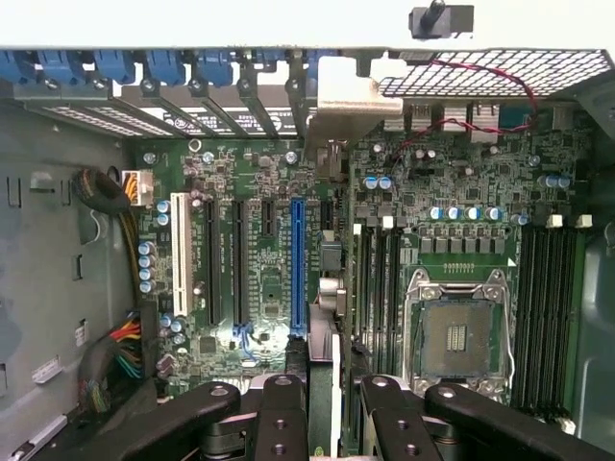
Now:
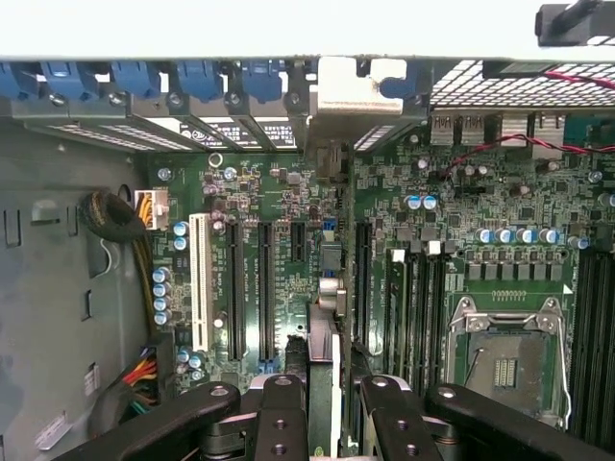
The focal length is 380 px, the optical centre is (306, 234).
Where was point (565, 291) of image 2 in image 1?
[509, 264]
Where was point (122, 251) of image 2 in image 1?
[110, 223]
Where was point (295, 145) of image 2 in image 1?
[265, 132]
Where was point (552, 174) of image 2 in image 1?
[495, 158]
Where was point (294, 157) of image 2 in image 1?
[265, 142]
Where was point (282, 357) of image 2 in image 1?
[254, 323]
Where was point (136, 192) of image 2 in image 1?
[123, 172]
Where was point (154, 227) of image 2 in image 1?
[139, 203]
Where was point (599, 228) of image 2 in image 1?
[537, 206]
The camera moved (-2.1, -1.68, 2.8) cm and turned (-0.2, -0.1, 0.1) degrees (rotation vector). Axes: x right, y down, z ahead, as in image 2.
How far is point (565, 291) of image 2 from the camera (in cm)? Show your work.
Same point in image 1: (509, 264)
Lens distortion: small
With the camera's turn undone = (509, 264) rotated by (0.2, 0.1, -0.1) degrees = (510, 262)
Parallax in x = 510 − 565 = -55 px
Pixels from centre = 510 − 306 = 204 px
Depth = (focal length × move right − pixels from centre × move ahead) ÷ parallax = (380 × (-2.1) − 204 × 2.8) ÷ (-55) = (-798 − 571.2) ÷ (-55) = -1369.2 ÷ (-55) = 24.9 cm
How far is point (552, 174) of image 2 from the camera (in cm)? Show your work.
Same point in image 1: (495, 158)
Lens distortion: small
With the camera's turn undone = (495, 158) rotated by (0.2, 0.1, -0.1) degrees = (496, 156)
Parallax in x = 496 − 552 = -56 px
Pixels from centre = 496 − 306 = 190 px
Depth = (focal length × move right − pixels from centre × move ahead) ÷ parallax = (380 × (-2.1) − 190 × 2.8) ÷ (-56) = (-798 − 532) ÷ (-56) = -1330 ÷ (-56) = 23.8 cm
